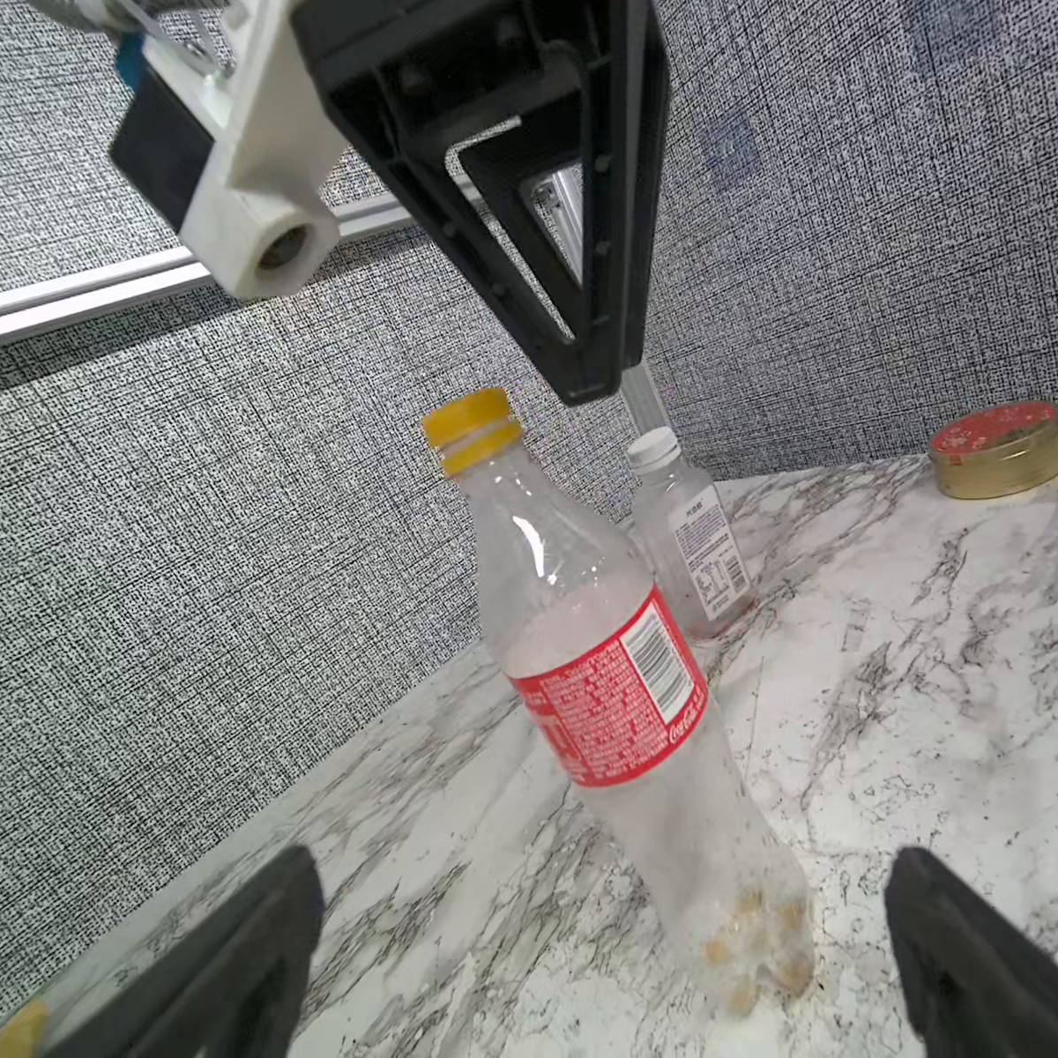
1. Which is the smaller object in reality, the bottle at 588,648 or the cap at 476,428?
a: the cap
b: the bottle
a
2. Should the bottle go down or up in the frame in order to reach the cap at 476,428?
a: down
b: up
b
